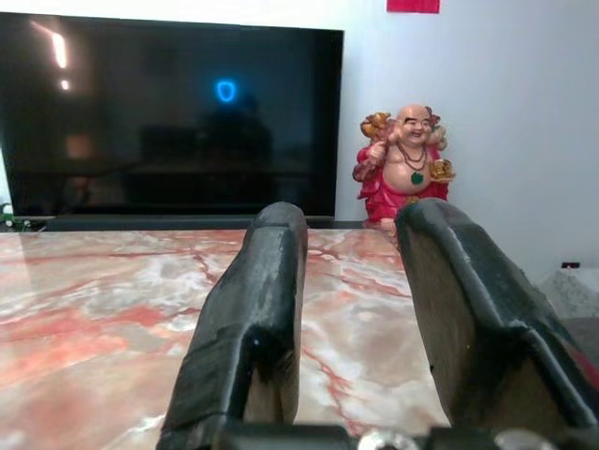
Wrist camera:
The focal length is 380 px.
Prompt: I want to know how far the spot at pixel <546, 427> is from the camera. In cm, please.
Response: 6.0 cm

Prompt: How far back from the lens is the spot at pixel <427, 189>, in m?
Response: 1.324 m

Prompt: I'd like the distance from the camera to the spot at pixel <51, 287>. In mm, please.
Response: 571 mm

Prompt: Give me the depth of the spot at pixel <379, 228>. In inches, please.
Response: 51.5 in

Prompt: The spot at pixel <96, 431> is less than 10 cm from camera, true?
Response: no

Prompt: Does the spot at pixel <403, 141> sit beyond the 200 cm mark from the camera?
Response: no

